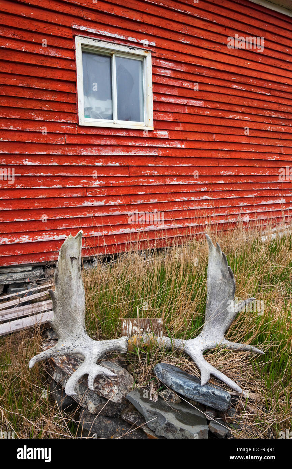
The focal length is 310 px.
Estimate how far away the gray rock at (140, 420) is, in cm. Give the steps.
Opposite edges: (129, 404), (162, 438)
True size ≈ 31.8 cm
Size in the image = √((162 − 129)² + (438 − 404)²) = 47 px
Distance from the camera = focal length × true size ÷ size in the image = 310 × 31.8 ÷ 47 = 209.7 cm
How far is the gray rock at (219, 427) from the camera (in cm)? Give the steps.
Opposite edges: (210, 421), (226, 435)
True size ≈ 13.4 cm
Size in the image = √((226 − 210)² + (435 − 421)²) = 21 px
Distance from the camera = focal length × true size ÷ size in the image = 310 × 13.4 ÷ 21 = 197.8 cm
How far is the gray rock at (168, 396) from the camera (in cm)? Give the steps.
Opposite edges: (162, 391), (179, 403)
True size ≈ 14.3 cm
Size in the image = √((179 − 162)² + (403 − 391)²) = 21 px
Distance from the camera = focal length × true size ÷ size in the image = 310 × 14.3 ÷ 21 = 211.1 cm
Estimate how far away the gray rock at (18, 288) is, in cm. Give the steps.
Opposite edges: (7, 290), (26, 286)
True size ≈ 27.1 cm
Size in the image = √((26 − 7)² + (290 − 286)²) = 19 px
Distance from the camera = focal length × true size ÷ size in the image = 310 × 27.1 ÷ 19 = 442.2 cm
